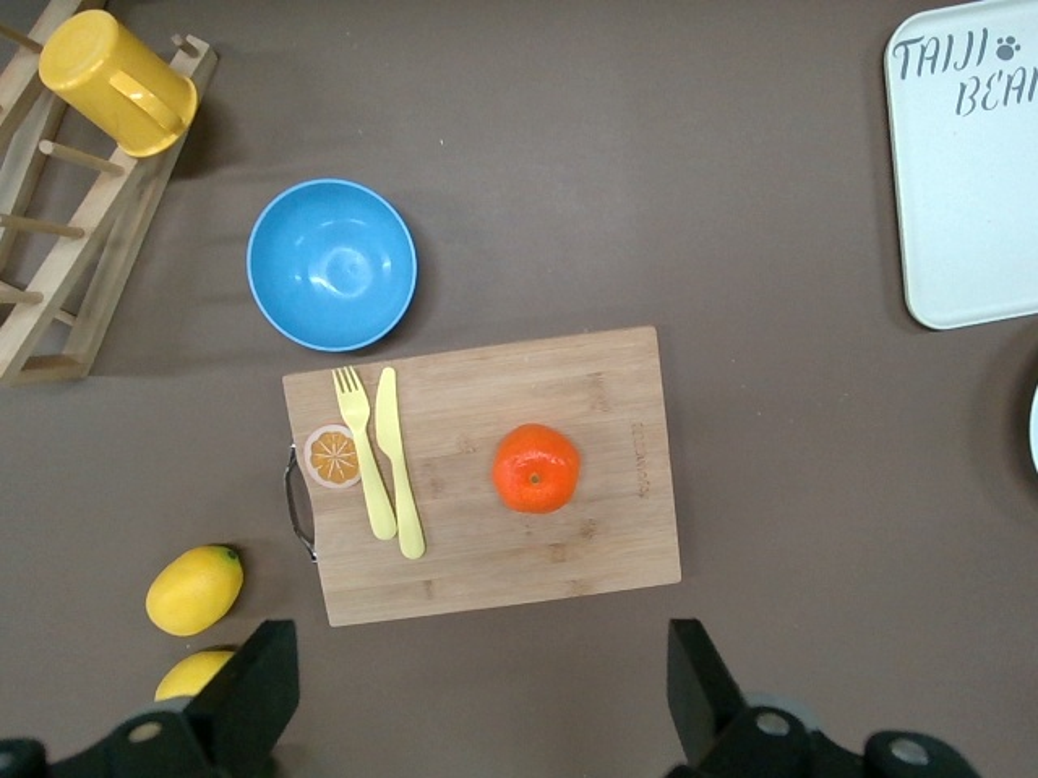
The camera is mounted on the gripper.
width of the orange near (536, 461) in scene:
7 cm
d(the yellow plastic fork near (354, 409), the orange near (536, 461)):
17 cm
